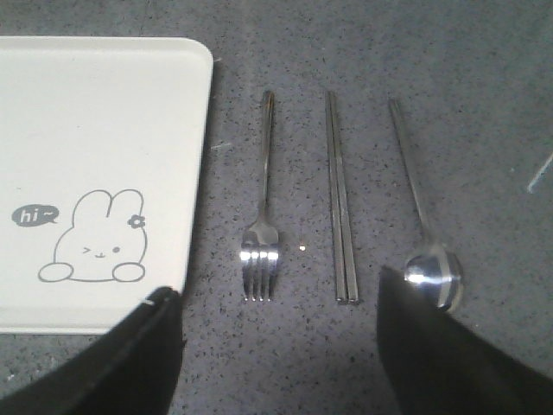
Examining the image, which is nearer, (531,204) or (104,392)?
(104,392)

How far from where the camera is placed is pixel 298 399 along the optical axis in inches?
9.24

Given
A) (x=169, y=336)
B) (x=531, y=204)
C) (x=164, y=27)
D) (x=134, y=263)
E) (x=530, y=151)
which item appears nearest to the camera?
(x=169, y=336)

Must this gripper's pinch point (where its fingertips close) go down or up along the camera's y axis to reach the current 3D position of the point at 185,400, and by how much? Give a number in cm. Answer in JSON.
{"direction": "down", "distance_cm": 7.9}

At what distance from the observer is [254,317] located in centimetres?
26.0

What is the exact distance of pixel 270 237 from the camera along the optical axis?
0.935 ft

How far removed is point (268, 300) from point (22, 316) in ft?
0.486

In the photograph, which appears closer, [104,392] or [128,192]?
[104,392]

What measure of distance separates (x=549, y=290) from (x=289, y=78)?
252 millimetres

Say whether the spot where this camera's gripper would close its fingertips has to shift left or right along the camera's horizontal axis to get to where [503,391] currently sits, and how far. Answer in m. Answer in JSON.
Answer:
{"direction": "right", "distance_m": 0.032}

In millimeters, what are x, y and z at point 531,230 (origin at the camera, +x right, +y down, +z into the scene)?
(175, 22, 292)

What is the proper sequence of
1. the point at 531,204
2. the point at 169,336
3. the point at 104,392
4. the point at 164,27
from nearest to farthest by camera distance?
the point at 104,392 < the point at 169,336 < the point at 531,204 < the point at 164,27

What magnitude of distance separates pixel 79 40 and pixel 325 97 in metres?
0.227

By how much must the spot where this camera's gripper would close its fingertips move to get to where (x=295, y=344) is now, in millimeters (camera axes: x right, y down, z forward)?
(10, 54, 134)

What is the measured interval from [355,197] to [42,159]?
237 millimetres

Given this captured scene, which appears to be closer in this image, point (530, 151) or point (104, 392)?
point (104, 392)

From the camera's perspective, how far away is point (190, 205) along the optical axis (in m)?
0.296

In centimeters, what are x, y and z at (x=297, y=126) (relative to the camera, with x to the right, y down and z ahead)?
(1.9, -5.7, 34.5)

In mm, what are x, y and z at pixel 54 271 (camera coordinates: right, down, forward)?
(-141, 47, 276)

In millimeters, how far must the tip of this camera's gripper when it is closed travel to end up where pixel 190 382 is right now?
151

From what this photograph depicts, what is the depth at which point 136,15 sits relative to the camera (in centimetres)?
42.7

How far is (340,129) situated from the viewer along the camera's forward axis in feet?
1.128

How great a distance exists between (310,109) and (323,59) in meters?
0.065

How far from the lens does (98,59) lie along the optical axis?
387mm

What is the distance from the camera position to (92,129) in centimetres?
34.2

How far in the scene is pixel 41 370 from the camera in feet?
0.799

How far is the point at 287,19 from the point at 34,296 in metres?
0.327
